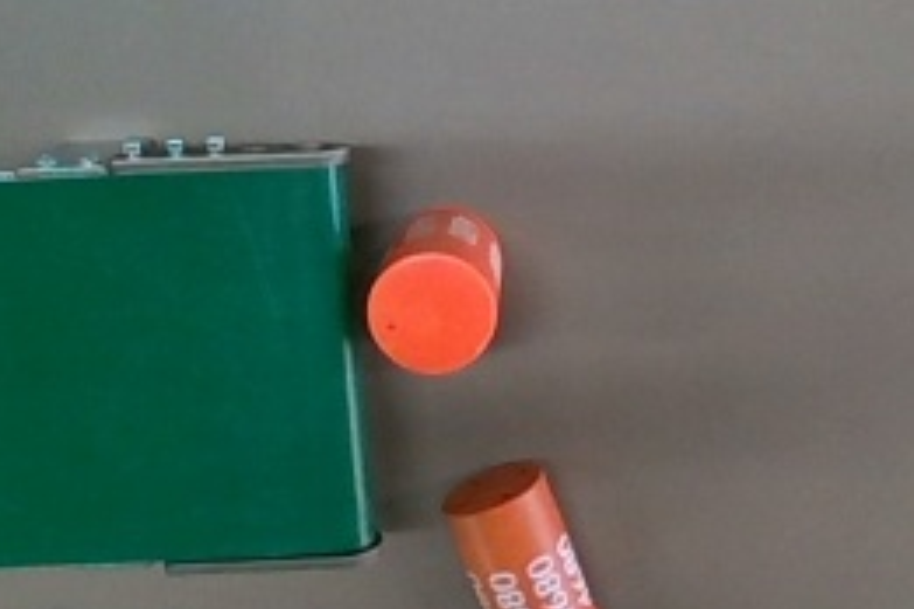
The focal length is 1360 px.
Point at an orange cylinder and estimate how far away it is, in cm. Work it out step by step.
Location: (506, 519)
Endpoints: (475, 587), (573, 550)
Size in the image = sqrt((573 - 475)^2 + (587 - 550)^2) = 105 px
True size ≈ 4.4 cm
Depth = focal length * true size / size in the image = 1360 * 4.4 / 105 = 57.0 cm
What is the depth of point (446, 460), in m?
0.587
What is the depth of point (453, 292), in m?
0.485
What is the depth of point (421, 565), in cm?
60.2
